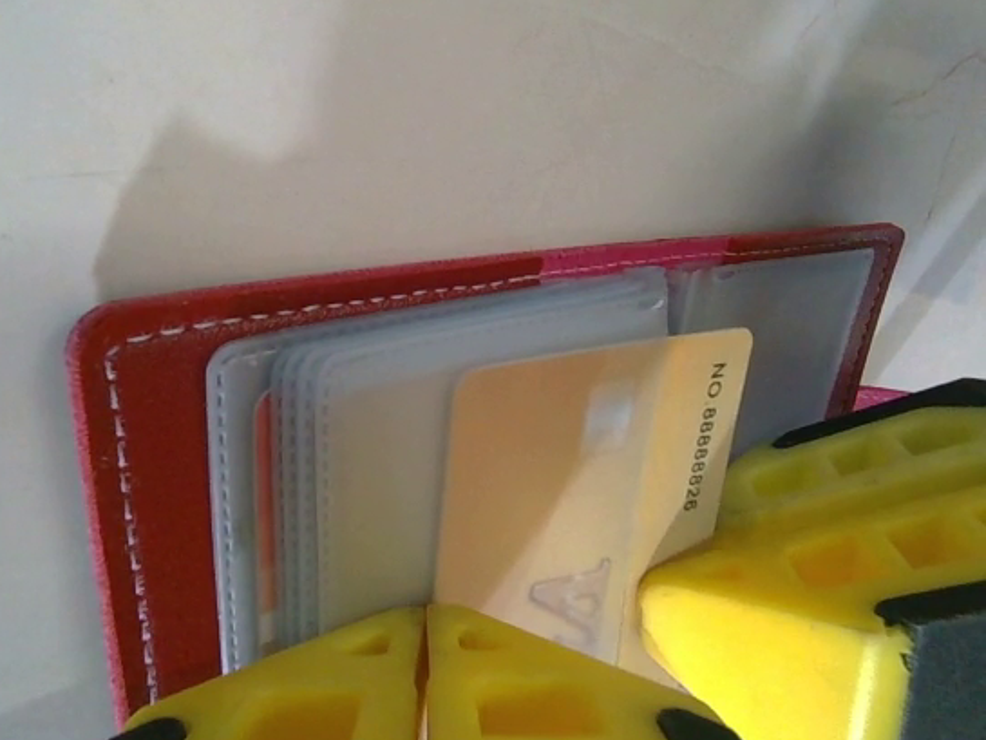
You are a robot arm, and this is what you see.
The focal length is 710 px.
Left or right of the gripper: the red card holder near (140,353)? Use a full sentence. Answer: To bring the tool in line with the red card holder near (140,353), nudge it left.
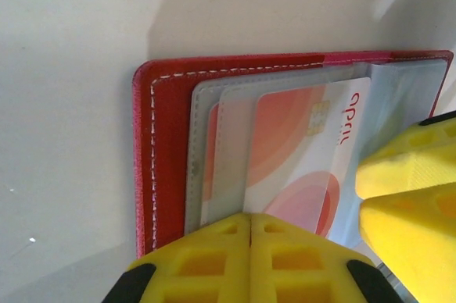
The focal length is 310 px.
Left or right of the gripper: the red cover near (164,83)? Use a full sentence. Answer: To bring the tool in line with the red cover near (164,83), nudge it left.
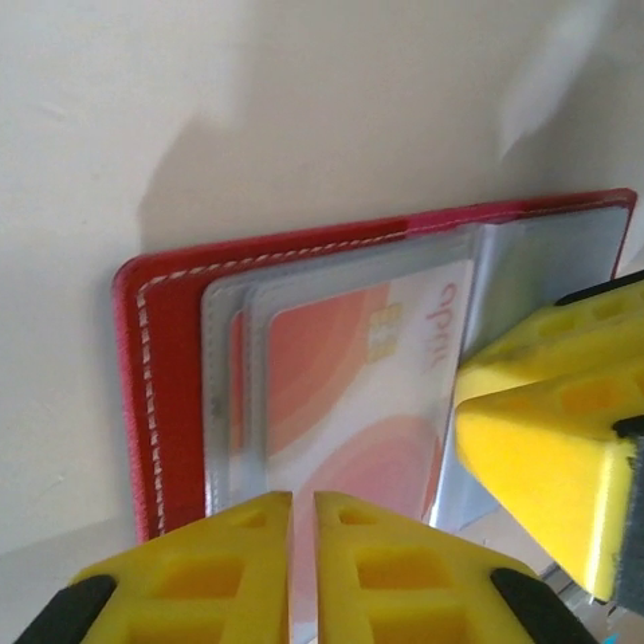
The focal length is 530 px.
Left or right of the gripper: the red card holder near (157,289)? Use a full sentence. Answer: To bring the tool in line with the red card holder near (157,289), nudge it left.
